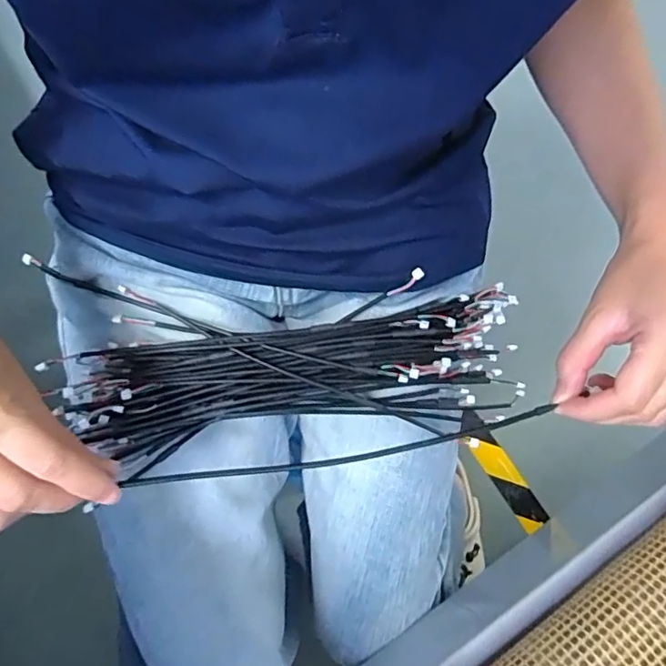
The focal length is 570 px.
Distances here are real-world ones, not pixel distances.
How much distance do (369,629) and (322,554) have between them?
2.61 inches

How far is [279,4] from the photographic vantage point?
0.826ft

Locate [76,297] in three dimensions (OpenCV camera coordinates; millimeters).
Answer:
(-180, -25, 397)

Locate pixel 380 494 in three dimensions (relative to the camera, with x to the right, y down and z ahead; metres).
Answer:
(0.036, 0.122, 0.429)

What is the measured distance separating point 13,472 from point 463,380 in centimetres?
29.5

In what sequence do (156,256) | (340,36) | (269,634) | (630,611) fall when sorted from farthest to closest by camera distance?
(269,634)
(156,256)
(630,611)
(340,36)

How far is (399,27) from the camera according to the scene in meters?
0.274

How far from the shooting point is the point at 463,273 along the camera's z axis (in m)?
0.418

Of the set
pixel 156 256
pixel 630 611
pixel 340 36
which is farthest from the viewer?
pixel 156 256

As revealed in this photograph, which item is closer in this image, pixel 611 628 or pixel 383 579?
pixel 611 628

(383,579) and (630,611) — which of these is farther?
(383,579)

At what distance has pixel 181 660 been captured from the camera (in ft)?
1.301

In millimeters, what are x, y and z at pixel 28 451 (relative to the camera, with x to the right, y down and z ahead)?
(-127, 50, 236)

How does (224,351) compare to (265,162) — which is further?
(224,351)

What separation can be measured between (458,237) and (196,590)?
308 millimetres

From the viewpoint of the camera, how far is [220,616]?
0.401 m

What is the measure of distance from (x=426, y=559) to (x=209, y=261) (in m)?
0.285

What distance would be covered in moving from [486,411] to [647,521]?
12.7 cm

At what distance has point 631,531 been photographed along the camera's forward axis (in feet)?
1.210

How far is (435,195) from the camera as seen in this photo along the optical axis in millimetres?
382

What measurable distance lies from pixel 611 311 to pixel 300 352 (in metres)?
0.198

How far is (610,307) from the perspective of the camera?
301mm

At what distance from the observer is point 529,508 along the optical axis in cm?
88.5
